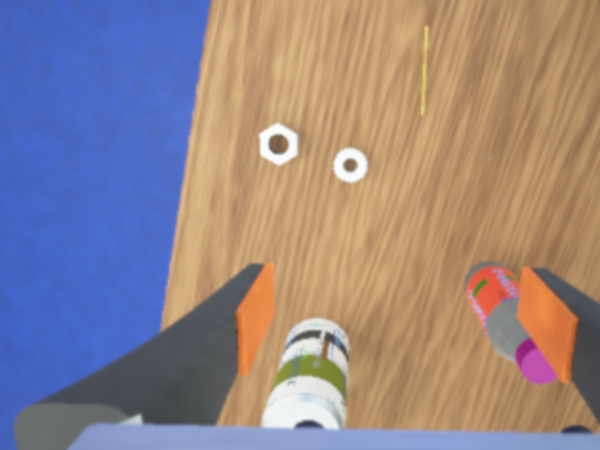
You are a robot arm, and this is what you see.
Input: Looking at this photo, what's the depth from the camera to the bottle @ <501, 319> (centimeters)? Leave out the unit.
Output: 32.0
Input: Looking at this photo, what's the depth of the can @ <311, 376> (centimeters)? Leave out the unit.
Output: 36.0
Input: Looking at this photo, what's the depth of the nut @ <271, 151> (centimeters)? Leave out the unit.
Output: 39.4
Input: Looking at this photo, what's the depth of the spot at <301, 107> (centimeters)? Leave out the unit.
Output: 39.0
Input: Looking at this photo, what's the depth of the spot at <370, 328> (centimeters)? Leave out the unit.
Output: 44.8
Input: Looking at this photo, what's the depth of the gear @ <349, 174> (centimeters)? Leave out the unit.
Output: 39.0
